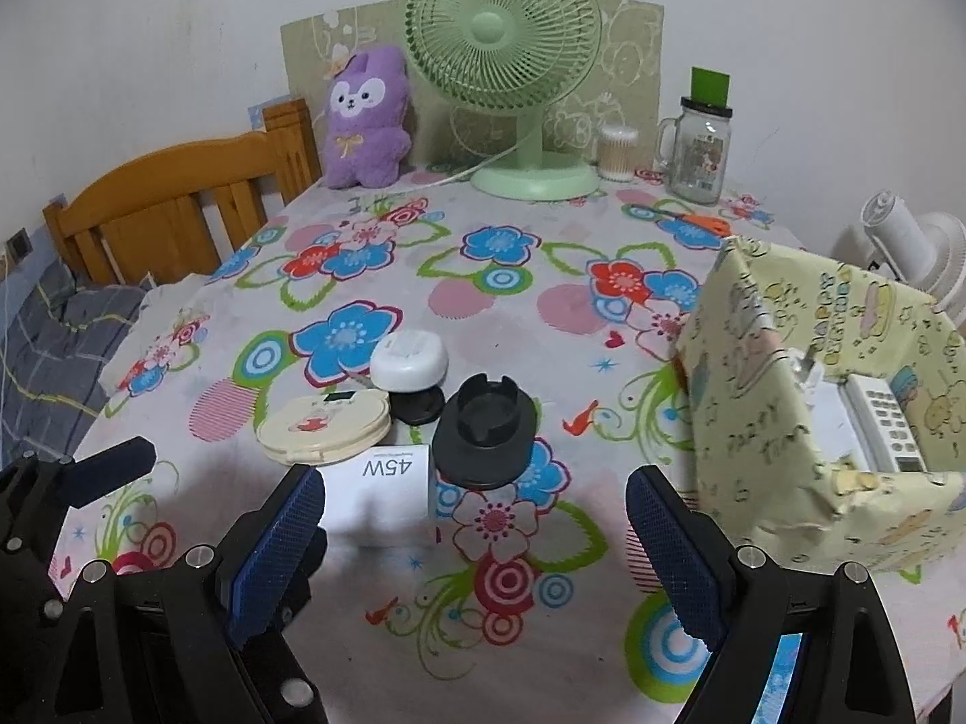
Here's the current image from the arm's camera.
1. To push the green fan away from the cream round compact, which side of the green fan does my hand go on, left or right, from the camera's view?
Left
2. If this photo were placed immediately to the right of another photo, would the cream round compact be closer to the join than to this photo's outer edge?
Yes
